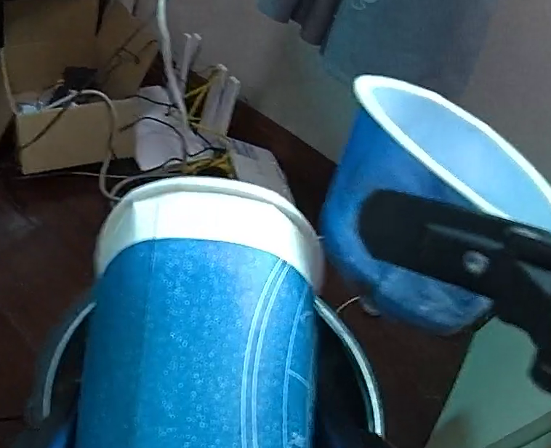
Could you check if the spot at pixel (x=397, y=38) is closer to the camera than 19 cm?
No.
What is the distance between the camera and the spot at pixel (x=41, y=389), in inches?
Approximately 8.7 in.
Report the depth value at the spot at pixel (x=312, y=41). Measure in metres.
Approximately 0.565 m.
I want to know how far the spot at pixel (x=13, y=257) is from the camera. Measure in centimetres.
Approximately 53.4 cm.
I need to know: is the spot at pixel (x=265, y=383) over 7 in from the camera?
No.
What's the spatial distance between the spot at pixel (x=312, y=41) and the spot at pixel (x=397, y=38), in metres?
Approximately 0.143 m.
